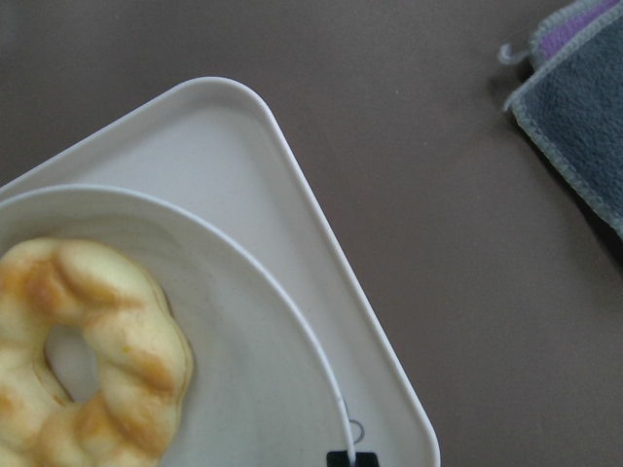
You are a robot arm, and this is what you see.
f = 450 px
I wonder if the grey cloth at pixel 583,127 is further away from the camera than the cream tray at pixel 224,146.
no
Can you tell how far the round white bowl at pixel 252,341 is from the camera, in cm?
I'd say 18.0 cm.
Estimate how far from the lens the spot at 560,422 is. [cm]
Roughly 19.8 cm.
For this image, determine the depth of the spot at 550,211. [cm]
The camera is 20.2 cm from the spot at 550,211.
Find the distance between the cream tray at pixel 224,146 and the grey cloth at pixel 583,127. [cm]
I'd say 16.3 cm.
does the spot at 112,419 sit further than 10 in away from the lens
no
